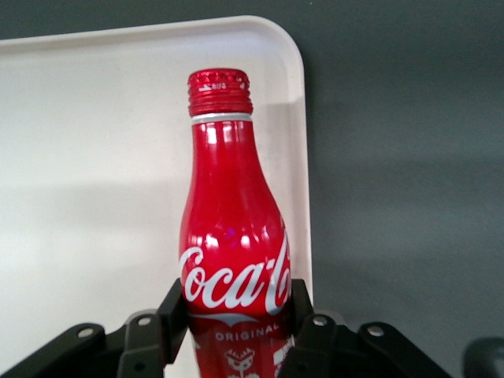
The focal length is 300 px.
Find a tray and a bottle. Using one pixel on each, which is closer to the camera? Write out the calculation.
Tray: pixel (97, 153), depth ≈ 21.1 cm
Bottle: pixel (233, 253), depth ≈ 11.4 cm
Compare the depths: 11.4 < 21.1
Answer: bottle
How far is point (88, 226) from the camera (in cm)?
21.9
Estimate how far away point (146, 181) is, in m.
0.211
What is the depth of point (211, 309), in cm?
11.8
